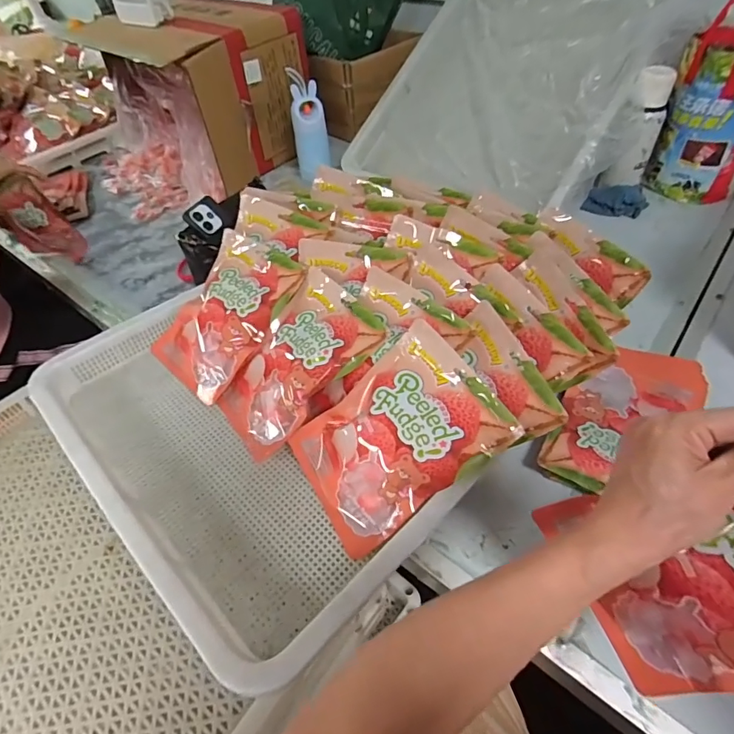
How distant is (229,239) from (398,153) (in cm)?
61.1

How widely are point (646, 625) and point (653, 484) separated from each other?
165 mm

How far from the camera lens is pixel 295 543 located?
472 millimetres

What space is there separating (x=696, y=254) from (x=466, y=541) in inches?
31.00

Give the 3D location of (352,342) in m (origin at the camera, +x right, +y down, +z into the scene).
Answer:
(-0.017, -0.029, 0.533)

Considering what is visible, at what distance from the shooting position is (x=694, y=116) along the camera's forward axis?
3.002 ft

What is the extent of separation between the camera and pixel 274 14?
103.0 centimetres

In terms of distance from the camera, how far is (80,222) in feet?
3.538

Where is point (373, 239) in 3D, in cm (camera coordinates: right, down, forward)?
(0.9, -18.0, 64.5)

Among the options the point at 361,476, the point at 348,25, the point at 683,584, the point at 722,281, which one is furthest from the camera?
the point at 348,25

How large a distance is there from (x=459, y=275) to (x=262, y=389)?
278 millimetres

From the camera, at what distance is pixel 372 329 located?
53.5cm

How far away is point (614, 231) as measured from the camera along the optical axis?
100.8cm

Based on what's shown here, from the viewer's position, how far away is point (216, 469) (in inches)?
20.88

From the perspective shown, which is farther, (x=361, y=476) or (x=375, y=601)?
(x=375, y=601)

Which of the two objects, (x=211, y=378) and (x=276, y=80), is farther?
(x=276, y=80)

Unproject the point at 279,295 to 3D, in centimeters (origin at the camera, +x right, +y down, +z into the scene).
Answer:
(-11.5, -9.3, 59.7)

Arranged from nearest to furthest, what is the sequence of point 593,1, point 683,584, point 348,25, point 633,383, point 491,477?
1. point 683,584
2. point 491,477
3. point 633,383
4. point 593,1
5. point 348,25

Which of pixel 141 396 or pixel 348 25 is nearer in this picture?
pixel 141 396

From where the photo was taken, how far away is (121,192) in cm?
117.3

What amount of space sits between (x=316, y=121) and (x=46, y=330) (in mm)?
755

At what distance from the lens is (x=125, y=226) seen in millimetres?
1069

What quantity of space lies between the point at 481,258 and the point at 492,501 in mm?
297
